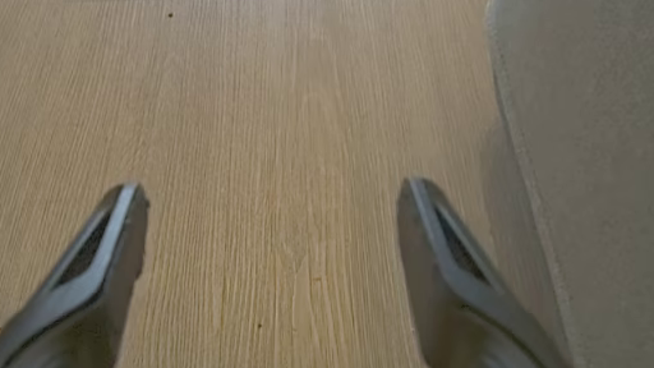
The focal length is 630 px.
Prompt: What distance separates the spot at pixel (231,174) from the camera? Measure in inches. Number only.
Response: 19.5

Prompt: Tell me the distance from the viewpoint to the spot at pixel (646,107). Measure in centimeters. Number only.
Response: 24.2

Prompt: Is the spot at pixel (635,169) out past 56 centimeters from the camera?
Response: no

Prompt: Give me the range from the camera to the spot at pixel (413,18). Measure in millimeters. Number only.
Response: 585

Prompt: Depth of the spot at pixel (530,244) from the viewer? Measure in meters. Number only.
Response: 0.467

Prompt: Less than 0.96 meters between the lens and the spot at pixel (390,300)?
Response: yes

